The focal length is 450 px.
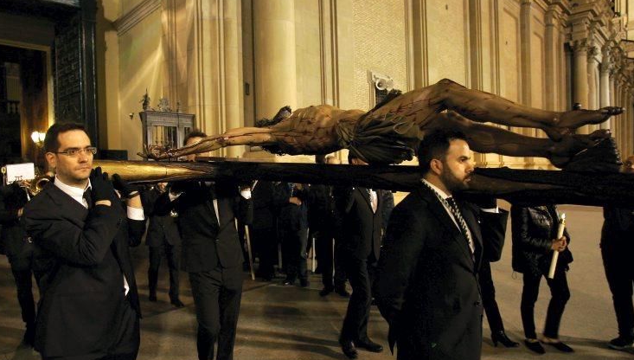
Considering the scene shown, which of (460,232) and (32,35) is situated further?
(32,35)

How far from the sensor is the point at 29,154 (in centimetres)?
1645

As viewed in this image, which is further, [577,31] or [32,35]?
[577,31]

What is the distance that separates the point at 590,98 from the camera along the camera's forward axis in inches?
1167

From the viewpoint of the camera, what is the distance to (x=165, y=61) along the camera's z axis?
1011 cm

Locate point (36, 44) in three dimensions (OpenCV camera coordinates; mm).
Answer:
(-9975, -4818, 15679)

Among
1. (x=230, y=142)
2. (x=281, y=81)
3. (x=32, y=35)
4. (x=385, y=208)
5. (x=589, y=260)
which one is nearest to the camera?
(x=230, y=142)

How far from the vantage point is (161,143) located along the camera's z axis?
27.4 ft

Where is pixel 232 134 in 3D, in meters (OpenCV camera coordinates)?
(-0.74, -0.40, 3.88)

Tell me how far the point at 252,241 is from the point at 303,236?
1.02m

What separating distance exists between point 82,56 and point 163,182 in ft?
35.7

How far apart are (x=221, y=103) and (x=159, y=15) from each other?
5.08 meters

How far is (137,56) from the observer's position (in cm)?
1364

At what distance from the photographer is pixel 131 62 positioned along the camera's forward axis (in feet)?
46.0

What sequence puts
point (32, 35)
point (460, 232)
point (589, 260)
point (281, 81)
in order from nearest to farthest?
1. point (460, 232)
2. point (589, 260)
3. point (281, 81)
4. point (32, 35)

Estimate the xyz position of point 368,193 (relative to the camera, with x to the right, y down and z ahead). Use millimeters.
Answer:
(538, 139, 4634)

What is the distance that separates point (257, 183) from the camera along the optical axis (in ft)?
23.1

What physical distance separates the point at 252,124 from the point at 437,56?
25.5 ft

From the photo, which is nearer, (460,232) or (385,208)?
(460,232)

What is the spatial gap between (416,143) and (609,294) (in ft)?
15.5

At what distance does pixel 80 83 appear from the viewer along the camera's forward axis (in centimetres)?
1200

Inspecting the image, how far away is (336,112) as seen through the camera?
372 cm

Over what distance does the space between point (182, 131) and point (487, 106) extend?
6819 millimetres
